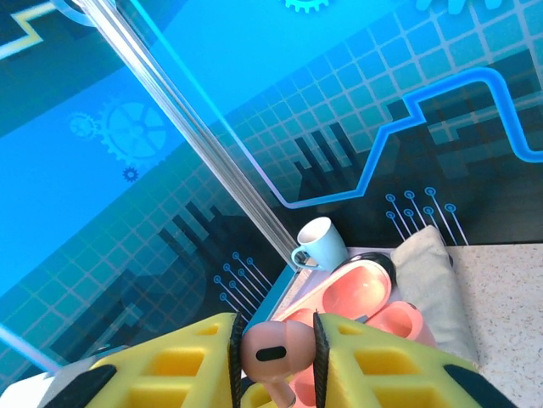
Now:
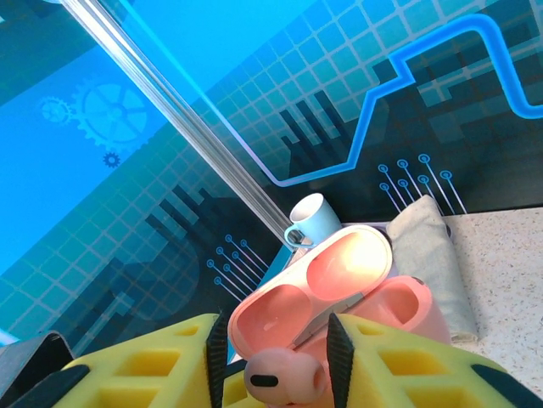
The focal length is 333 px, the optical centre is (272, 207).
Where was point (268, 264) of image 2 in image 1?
[272, 283]
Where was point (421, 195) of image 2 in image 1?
[425, 225]
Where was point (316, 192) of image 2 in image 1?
[323, 216]
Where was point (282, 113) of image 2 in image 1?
[297, 140]
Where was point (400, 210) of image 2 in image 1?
[404, 238]
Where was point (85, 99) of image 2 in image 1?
[110, 116]
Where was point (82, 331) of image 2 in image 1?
[92, 339]
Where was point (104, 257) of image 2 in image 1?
[117, 268]
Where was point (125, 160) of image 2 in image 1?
[143, 175]
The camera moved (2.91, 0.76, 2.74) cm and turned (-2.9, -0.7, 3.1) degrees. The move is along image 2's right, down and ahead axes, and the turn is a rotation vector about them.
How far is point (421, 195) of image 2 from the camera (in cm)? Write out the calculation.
Match in image 1: (425, 225)
Lens distortion: small
Corrected for the turn = (425, 225) rotated by (2.9, 0.7, -3.1) degrees = (430, 200)
Disparity in x = 430 - 421 = 9 px, too small to triangulate
Depth ≈ 57.6 cm
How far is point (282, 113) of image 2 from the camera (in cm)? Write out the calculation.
Match in image 1: (297, 140)
Lens distortion: small
Corrected for the turn = (297, 140) rotated by (2.9, 0.7, -3.1) degrees = (297, 121)
Disparity in x = 297 - 282 = 15 px
Pixels from centre = 297 - 272 = 25 px
Depth = (focal length × move right - pixels from centre × move ahead) / disparity = (333 × 2.91 - 25 × 2.74) / 15 = (969.03 - 68.5) / 15 = 900.53 / 15 = 60.0 cm
